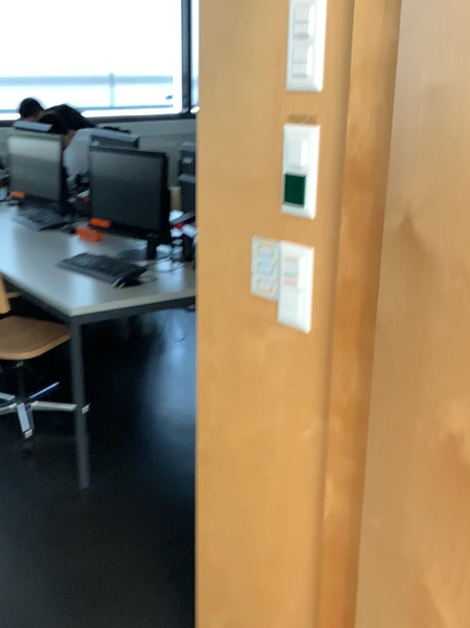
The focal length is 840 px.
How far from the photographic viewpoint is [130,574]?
2.70 metres

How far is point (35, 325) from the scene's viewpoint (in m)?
3.59

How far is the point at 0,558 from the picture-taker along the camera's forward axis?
9.01 feet

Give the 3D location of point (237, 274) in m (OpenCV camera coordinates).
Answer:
(0.00, -0.07, 1.59)

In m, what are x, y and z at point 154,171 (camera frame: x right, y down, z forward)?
(-0.35, -0.61, 3.65)

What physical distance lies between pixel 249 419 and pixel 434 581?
24.2 inches

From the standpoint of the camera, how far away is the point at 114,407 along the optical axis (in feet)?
13.4

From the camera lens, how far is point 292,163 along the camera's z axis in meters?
1.41

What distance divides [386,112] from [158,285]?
2249 mm

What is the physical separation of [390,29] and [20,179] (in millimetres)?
3971

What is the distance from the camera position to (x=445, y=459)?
40.9 inches

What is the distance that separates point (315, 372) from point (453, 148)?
0.56m

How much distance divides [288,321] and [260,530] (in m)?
0.44

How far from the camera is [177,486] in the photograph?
3.30 m

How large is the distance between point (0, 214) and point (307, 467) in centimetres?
370

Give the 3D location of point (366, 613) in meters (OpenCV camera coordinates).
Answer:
(0.19, 0.44, 1.24)

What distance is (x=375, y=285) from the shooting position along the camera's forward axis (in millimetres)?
1229

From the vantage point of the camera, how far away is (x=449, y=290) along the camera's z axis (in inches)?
39.7
